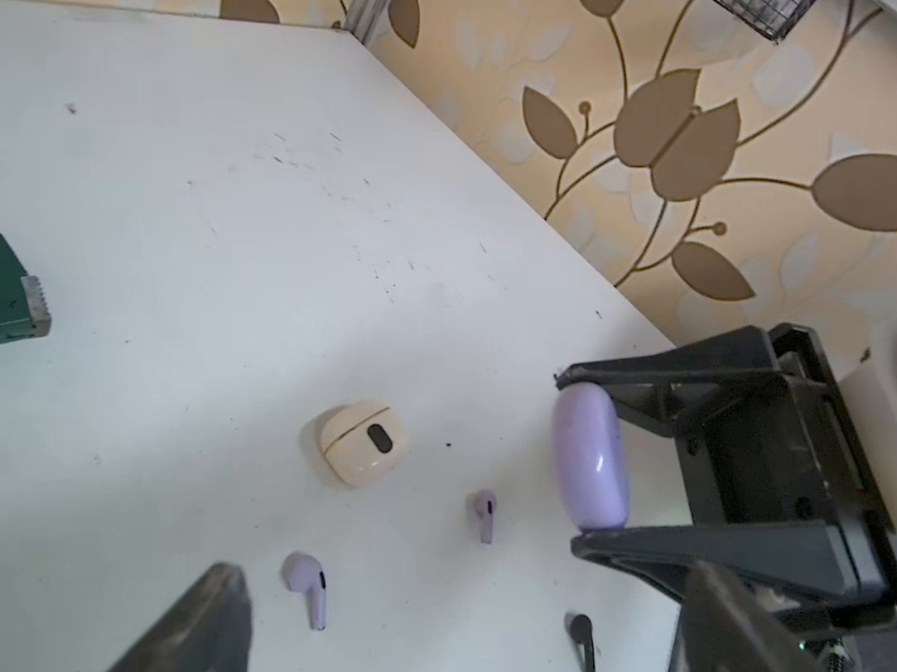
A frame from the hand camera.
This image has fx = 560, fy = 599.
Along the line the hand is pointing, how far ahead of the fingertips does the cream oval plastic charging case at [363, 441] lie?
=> 7.5 inches
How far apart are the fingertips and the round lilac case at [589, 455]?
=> 4.2 inches
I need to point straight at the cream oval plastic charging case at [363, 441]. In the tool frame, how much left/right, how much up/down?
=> left 2.5 inches, down 5.5 inches
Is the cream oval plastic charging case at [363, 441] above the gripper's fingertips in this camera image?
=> yes
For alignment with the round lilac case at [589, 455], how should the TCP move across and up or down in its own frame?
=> right 1.6 inches, down 2.0 inches
